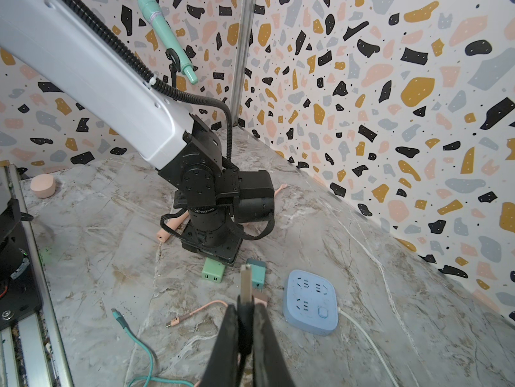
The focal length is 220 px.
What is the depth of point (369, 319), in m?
0.434
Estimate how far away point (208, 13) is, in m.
0.676
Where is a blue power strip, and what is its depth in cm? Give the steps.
Location: (310, 306)
Edges: (283, 297), (338, 308)
Size in pixels = √((338 − 283)² + (308 − 297)²) = 56 px
Actual size ≈ 10.5 cm
Depth = focal length × actual size ÷ size in pixels = 220 × 10.5 ÷ 56 = 41.2 cm
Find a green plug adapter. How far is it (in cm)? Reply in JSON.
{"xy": [212, 269], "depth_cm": 42.1}
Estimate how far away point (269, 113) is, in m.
0.839
